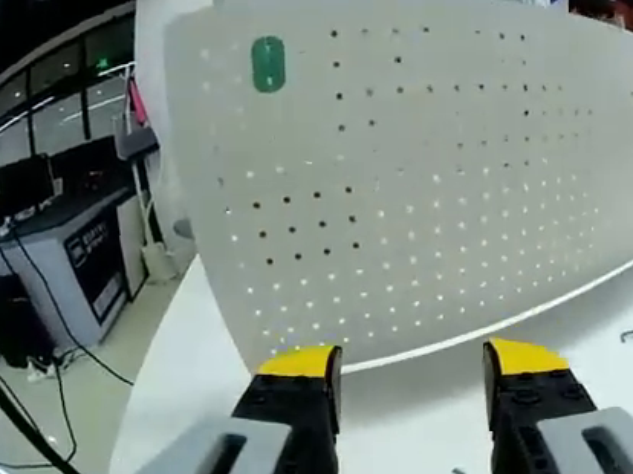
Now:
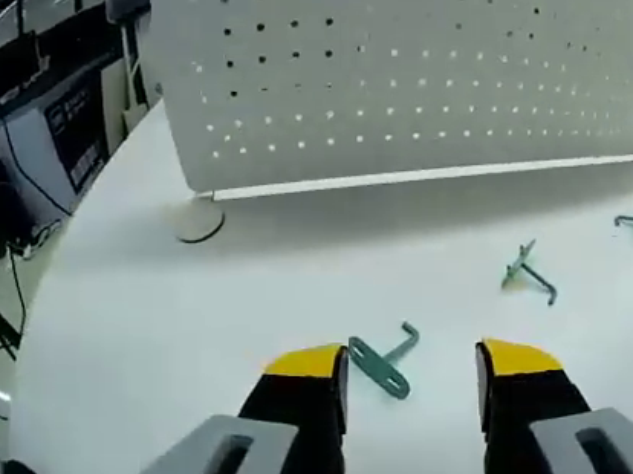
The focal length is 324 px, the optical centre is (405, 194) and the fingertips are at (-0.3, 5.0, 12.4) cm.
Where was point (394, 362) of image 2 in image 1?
out of view
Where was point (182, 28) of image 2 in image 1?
[224, 233]
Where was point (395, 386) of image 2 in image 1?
out of view
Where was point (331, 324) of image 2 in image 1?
out of view
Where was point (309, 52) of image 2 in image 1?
[340, 246]
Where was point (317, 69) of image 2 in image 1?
[349, 259]
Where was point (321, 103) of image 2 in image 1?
[356, 287]
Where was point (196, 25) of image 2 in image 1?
[235, 229]
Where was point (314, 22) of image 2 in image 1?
[339, 220]
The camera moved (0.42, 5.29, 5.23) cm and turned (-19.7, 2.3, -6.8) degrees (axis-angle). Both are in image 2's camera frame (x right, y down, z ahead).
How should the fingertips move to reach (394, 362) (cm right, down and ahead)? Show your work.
Match in image 1: out of view, so can't triangulate
Depth by eye ≈ 17.2 cm
Right of the camera ≈ -0.7 cm
Down from the camera ≈ 9.9 cm
Offset = (right, down, depth) − fingertips = (-0.7, 9.9, 17.2) − (-0.3, 5.0, 12.4) = (-0.4, 4.9, 4.8) cm
Between the fingers? no
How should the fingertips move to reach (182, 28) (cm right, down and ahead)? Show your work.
Match in image 1: (224, 233)
Lens distortion: too large to triangulate
Depth by eye ≈ 17.5 cm
Right of the camera ≈ -16.6 cm
Down from the camera ≈ -12.4 cm
Offset = (right, down, depth) − fingertips = (-16.6, -12.4, 17.5) − (-0.3, 5.0, 12.4) = (-16.3, -17.4, 5.1) cm
Between the fingers? no
